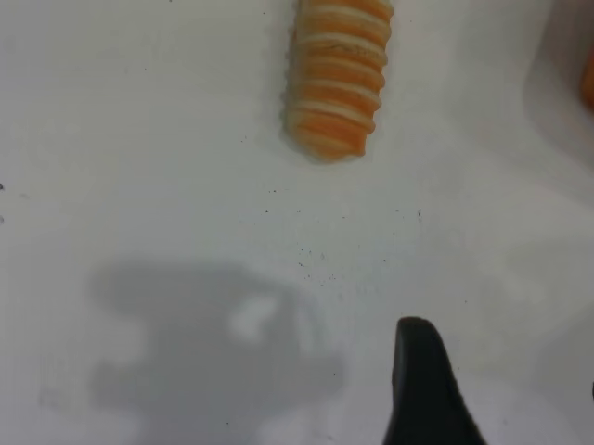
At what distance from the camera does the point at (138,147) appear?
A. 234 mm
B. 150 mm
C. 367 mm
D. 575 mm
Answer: C
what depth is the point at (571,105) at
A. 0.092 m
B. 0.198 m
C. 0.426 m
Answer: C
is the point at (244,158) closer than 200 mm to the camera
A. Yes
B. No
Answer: B
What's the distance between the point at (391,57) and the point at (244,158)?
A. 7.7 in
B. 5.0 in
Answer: B
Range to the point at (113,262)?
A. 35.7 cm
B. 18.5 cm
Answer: A
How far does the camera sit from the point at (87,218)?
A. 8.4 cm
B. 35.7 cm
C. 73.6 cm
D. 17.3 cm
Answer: B
